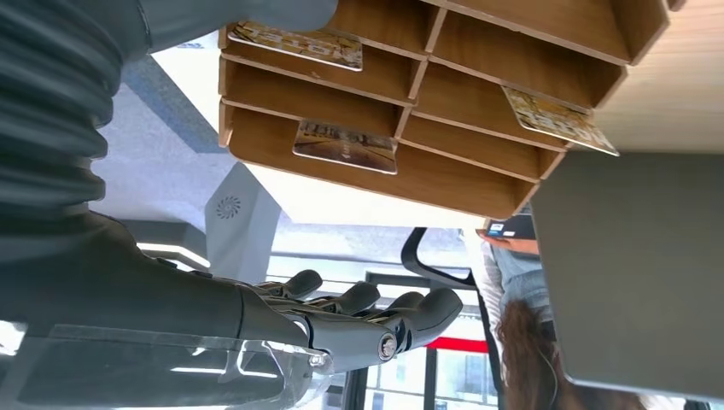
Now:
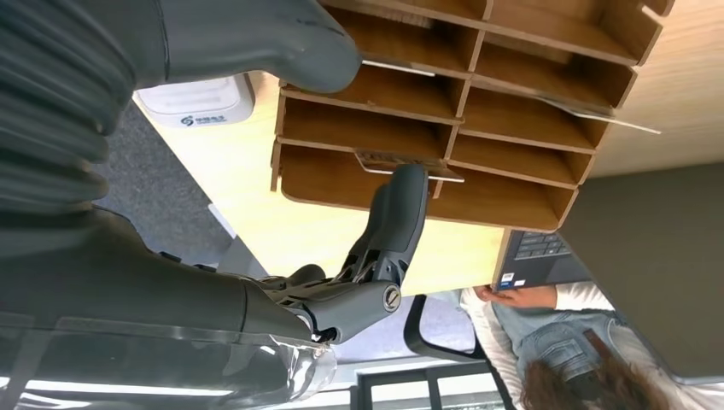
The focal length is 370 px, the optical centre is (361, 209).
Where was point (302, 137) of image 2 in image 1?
[247, 100]
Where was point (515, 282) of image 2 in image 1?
[504, 232]
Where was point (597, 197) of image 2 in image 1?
[591, 175]
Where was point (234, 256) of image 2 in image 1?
hidden
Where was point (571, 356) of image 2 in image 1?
[548, 303]
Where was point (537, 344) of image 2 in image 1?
[524, 285]
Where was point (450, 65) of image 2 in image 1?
[406, 44]
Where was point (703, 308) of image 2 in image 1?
[629, 317]
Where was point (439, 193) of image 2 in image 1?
[392, 167]
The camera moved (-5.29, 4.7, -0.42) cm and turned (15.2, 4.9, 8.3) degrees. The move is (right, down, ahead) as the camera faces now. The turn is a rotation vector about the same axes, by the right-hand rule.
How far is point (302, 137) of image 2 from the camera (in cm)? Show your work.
In image 1: (247, 100)
Lens distortion: small
With the camera's turn undone = (247, 100) rotated by (-15.2, -4.9, -8.3) degrees = (208, 219)
Parallax in x = 208 - 302 = -94 px
Pixels from centre = 208 - 361 = -153 px
Depth = (focal length · move right - pixels from centre · move ahead) / parallax = (370 · (-5.29) - (-153) · (-0.42)) / (-94) = (-1957.3 - 64.26) / (-94) = -2021.56 / (-94) = 21.5 cm
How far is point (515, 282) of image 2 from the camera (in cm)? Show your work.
In image 1: (504, 232)
Lens distortion: small
With the camera's turn undone = (504, 232) rotated by (-15.2, -4.9, -8.3) degrees = (483, 313)
Parallax in x = 483 - 515 = -32 px
Pixels from centre = 483 - 361 = 122 px
Depth = (focal length · move right - pixels from centre · move ahead) / parallax = (370 · (-5.29) - 122 · (-0.42)) / (-32) = (-1957.3 - (-51.24)) / (-32) = -1906.06 / (-32) = 59.6 cm
